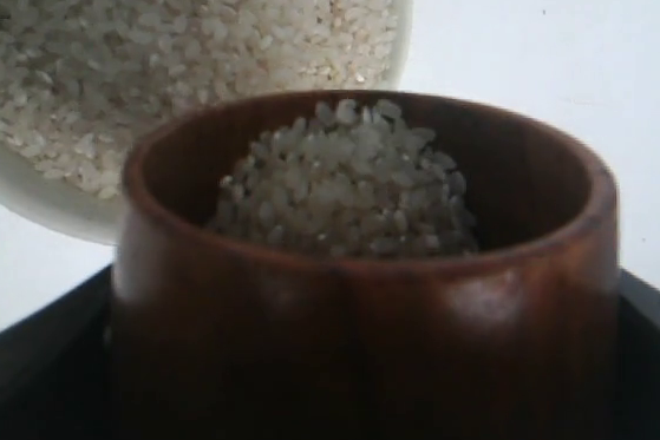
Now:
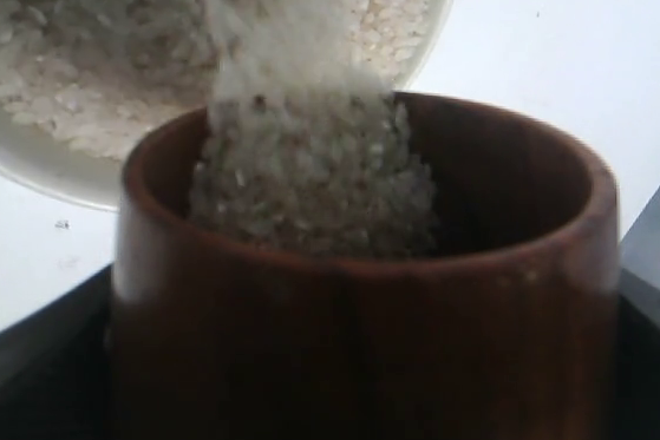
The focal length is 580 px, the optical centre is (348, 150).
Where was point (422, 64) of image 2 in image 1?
[404, 54]
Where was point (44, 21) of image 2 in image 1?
[50, 81]
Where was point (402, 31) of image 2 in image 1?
[372, 27]
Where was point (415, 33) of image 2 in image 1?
[386, 26]
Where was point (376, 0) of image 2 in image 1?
[338, 4]
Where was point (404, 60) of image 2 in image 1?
[385, 55]
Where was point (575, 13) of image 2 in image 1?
[582, 2]
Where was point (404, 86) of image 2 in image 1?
[394, 81]
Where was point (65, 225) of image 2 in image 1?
hidden
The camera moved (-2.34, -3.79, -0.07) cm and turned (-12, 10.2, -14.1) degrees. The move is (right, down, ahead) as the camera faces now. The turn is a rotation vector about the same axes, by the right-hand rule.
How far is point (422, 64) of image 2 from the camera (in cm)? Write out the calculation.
In image 1: (404, 54)
Lens distortion: small
Corrected for the turn = (404, 54) rotated by (12, -10.2, 14.1) degrees = (340, -71)
Shift in y = -71 - 64 = -135 px
Pixels from centre = -71 - 150 = -221 px
Depth = (focal length * move down - pixels from centre * move ahead) / shift = (580 * (-3.79) - (-221) * (-0.07)) / (-135) = (-2198.2 - 15.47) / (-135) = -2213.67 / (-135) = 16.4 cm
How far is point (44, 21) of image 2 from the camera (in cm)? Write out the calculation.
In image 1: (50, 81)
Lens distortion: small
Corrected for the turn = (50, 81) rotated by (12, -10.2, 14.1) degrees = (-73, -164)
Shift in y = -164 - 21 = -185 px
Pixels from centre = -164 - 150 = -314 px
Depth = (focal length * move down - pixels from centre * move ahead) / shift = (580 * (-3.79) - (-314) * (-0.07)) / (-185) = (-2198.2 - 21.98) / (-185) = -2220.18 / (-185) = 12.0 cm
